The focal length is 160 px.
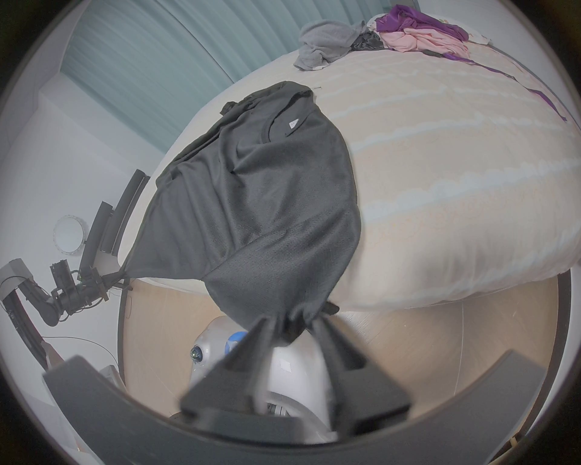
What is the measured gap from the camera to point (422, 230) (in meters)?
0.086

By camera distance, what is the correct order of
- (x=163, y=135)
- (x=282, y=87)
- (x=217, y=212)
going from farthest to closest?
(x=163, y=135) → (x=282, y=87) → (x=217, y=212)

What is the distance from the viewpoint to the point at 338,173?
0.431 feet

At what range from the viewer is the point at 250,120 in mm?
275

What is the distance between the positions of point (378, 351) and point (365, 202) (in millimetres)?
555

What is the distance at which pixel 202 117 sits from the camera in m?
0.700

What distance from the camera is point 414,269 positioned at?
87 millimetres

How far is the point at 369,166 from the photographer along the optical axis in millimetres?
121

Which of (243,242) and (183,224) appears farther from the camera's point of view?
(183,224)

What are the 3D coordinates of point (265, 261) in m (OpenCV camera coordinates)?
(-0.022, 0.026, 0.141)

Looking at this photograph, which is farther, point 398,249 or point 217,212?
point 217,212

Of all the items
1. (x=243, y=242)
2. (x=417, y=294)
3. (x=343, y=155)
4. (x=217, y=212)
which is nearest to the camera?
(x=417, y=294)

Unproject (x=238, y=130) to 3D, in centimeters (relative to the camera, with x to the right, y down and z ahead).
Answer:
(-10.3, -20.4, 27.1)

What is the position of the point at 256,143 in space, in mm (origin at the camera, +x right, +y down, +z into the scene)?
(-51, -134, 214)

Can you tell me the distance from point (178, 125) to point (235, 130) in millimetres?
2138

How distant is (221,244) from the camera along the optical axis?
0.581 feet

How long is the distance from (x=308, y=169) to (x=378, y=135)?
80 mm

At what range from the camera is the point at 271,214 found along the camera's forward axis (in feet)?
0.547

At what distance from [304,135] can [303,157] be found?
0.119 ft

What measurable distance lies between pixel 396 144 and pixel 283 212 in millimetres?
130

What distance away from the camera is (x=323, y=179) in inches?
5.49

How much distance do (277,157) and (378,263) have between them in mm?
148

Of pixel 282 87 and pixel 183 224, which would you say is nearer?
pixel 183 224
